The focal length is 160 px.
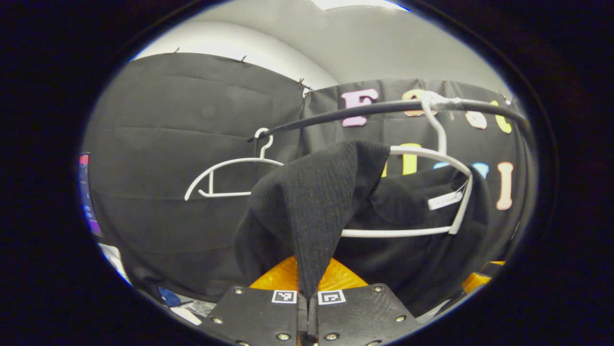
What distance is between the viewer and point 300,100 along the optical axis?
4.051ft

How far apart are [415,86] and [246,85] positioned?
1214mm

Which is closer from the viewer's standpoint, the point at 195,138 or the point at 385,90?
the point at 195,138

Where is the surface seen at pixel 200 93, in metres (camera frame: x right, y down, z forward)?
(-0.632, -0.549, 0.618)

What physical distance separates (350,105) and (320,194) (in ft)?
3.58

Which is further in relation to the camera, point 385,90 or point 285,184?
point 385,90

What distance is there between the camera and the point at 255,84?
2.970 feet

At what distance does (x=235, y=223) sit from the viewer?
839 mm

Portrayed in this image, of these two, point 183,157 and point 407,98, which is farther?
point 407,98

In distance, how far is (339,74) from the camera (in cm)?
223.0

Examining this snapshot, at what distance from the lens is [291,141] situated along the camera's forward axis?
1.12 m

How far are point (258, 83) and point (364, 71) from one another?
85.68 inches

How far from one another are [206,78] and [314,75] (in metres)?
1.86

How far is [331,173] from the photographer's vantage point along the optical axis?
0.376 ft

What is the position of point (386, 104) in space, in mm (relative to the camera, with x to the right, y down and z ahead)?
(111, -112, 170)

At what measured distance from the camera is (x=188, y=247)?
588mm

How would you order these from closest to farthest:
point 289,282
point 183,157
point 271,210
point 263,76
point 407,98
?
point 289,282
point 271,210
point 183,157
point 407,98
point 263,76

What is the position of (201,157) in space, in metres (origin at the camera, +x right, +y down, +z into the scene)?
(-0.561, -0.109, 0.668)

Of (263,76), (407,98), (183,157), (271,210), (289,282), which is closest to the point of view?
(289,282)

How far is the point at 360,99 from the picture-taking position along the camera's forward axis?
3.042 feet

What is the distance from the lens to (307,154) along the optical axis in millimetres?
1106

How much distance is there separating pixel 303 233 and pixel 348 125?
1012mm

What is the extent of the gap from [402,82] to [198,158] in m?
1.43
